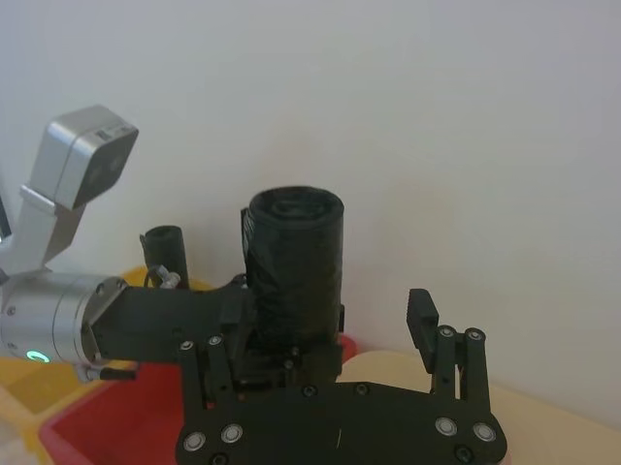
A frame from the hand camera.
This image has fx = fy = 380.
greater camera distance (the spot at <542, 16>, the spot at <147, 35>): spot at <147, 35>
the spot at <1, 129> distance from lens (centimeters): 68.9
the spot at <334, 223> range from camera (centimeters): 17.4
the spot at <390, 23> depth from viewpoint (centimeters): 29.8
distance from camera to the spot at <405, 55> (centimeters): 30.0
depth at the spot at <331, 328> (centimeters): 20.8
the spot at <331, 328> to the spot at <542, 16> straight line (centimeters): 24.5
